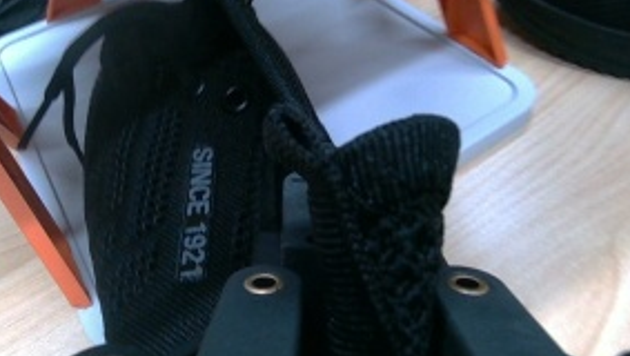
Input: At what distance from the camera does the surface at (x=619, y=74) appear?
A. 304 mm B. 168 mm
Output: A. 304 mm
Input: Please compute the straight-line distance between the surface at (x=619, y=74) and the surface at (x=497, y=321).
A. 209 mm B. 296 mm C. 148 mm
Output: B. 296 mm
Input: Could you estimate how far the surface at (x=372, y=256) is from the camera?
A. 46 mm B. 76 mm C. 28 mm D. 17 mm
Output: B. 76 mm
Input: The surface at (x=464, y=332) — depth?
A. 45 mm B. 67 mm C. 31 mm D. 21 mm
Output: B. 67 mm
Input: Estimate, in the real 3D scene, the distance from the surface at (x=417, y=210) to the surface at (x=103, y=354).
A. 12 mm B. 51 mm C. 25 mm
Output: B. 51 mm
